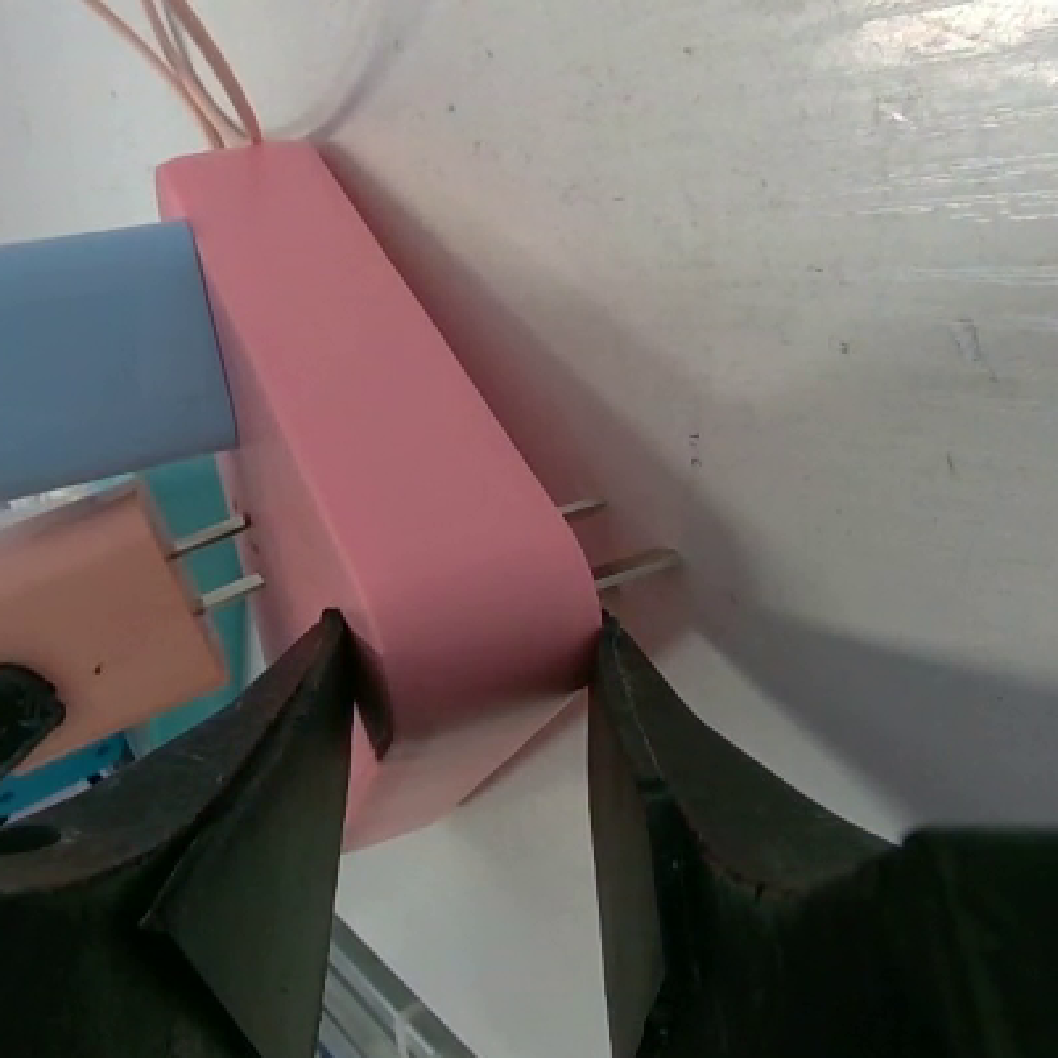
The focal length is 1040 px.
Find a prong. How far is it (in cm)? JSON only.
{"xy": [666, 560], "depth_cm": 15.5}
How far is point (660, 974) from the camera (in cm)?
7.3
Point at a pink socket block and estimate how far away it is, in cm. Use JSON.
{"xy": [75, 594], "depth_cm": 18.2}
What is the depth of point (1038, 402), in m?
0.10
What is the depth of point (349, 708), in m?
0.13
